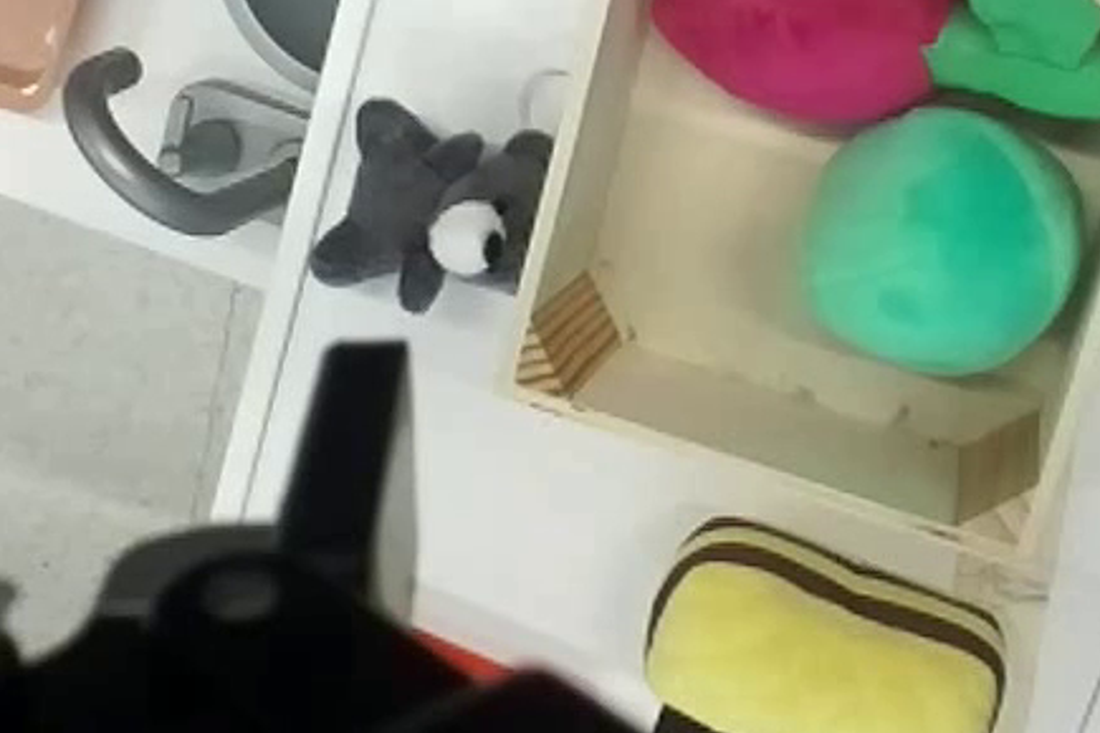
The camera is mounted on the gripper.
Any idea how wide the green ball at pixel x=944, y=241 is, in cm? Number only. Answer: 6.2
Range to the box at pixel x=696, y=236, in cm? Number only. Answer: 49.3
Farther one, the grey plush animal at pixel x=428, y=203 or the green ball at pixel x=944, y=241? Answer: grey plush animal
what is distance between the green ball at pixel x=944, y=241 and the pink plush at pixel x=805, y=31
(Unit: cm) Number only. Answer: 5.7
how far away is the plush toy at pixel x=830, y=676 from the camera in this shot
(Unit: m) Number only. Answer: 0.454
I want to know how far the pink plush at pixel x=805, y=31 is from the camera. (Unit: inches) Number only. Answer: 16.5
